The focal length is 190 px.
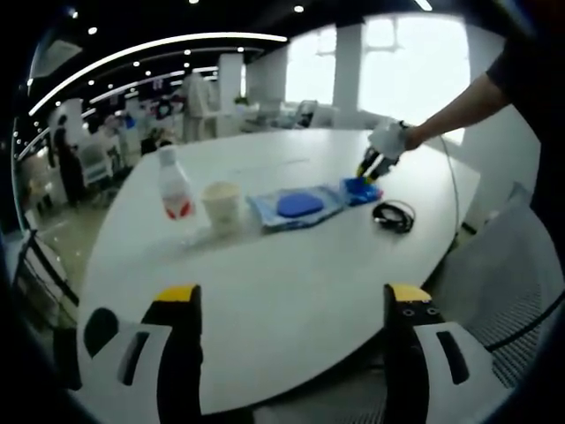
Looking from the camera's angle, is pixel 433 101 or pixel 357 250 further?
pixel 433 101

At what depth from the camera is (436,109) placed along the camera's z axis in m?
1.54

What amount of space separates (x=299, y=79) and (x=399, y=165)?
3.91m

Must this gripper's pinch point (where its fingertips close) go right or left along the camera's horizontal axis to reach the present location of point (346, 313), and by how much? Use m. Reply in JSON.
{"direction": "right", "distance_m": 0.077}

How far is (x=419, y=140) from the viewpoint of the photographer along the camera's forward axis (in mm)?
330

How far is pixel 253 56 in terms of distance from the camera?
453.5 centimetres

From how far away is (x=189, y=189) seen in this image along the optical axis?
27.1cm

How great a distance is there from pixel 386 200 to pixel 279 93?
4.86m

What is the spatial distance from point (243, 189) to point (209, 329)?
1.204 feet

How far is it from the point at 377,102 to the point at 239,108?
7.927 feet

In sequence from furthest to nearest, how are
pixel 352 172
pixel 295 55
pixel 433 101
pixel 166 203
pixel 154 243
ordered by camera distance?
1. pixel 295 55
2. pixel 433 101
3. pixel 352 172
4. pixel 154 243
5. pixel 166 203

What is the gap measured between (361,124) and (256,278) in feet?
9.97

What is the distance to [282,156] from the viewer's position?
0.73 meters

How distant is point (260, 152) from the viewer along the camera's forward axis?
78.0 cm

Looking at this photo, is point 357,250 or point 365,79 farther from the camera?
point 365,79

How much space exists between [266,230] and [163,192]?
0.20 meters

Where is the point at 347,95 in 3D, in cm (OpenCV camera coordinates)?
(97.0, -189.9, 264.4)

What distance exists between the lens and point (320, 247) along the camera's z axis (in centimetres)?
31.8

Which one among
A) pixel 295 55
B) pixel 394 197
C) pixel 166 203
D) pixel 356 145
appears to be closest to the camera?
pixel 166 203

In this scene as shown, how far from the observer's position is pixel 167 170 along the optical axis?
9.17 inches

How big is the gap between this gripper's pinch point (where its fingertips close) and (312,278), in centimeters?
15.2

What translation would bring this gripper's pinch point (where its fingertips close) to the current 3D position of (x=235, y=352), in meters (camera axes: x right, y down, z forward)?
(-0.060, 0.114, 0.037)

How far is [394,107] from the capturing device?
207.6 cm

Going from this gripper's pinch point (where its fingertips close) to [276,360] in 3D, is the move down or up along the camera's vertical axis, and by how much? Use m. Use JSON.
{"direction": "down", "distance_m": 0.119}

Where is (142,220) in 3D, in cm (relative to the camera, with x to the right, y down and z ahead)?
(-35.6, 2.9, 34.9)

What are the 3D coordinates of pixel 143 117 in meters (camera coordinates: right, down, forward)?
(-2.450, -1.514, 2.135)

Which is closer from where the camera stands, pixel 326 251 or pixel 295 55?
pixel 326 251
